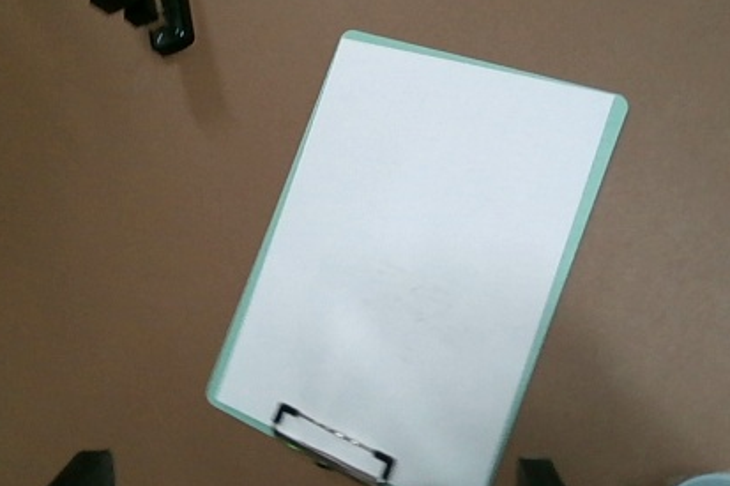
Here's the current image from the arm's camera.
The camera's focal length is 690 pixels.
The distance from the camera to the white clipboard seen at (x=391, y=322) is 48 centimeters.
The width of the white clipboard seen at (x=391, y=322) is 22 centimeters.
